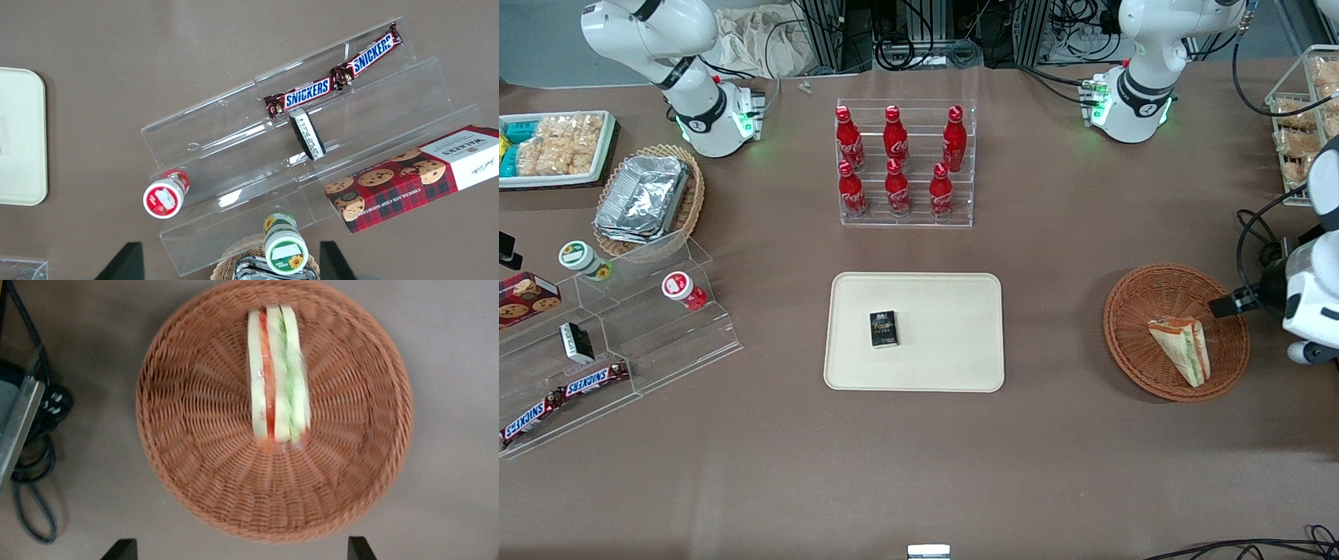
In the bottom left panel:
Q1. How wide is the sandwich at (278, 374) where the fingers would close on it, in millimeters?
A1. around 51 mm

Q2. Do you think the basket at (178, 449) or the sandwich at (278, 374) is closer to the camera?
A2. the sandwich

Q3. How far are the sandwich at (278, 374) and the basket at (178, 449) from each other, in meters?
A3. around 0.175 m

